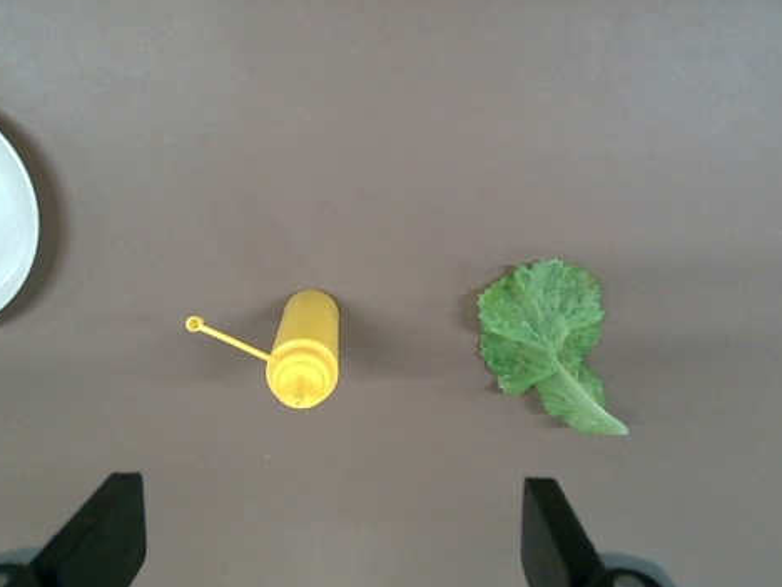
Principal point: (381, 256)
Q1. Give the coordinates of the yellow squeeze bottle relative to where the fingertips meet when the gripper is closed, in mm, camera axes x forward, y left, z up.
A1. (249, 38, -5)

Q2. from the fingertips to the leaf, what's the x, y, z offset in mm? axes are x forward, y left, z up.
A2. (386, -147, 12)

